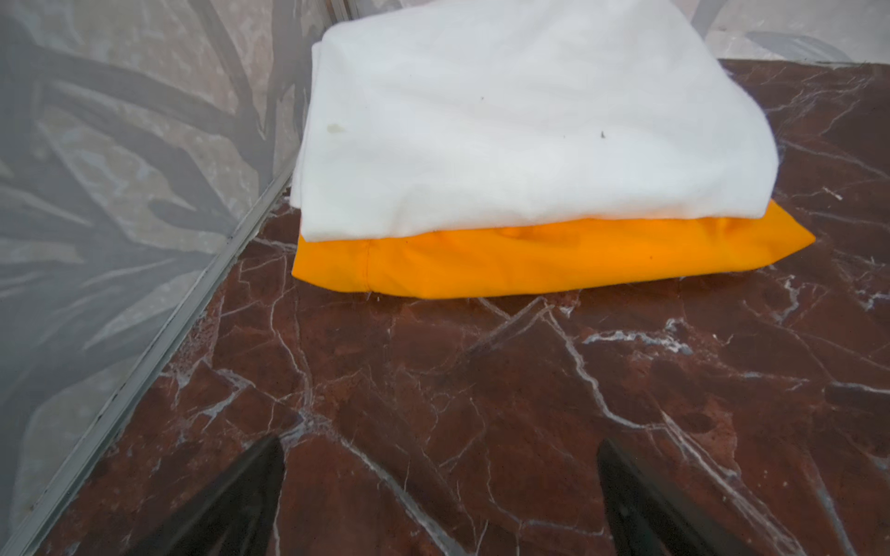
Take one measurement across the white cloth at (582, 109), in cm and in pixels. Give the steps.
True span ≈ 24.3 cm
Opposite edges: (306, 124), (752, 100)
Apparent span = √((752 − 306)² + (124 − 100)²) = 447 px
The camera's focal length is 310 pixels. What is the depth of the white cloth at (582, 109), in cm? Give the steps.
Depth = focal length × true span ÷ apparent span = 310 × 24.3 ÷ 447 = 16.9 cm
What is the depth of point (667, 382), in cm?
16.2
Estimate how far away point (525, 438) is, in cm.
15.7
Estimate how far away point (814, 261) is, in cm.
18.5
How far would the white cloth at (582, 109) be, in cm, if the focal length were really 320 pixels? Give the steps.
Depth = focal length × true span ÷ apparent span = 320 × 24.3 ÷ 447 = 17.4 cm
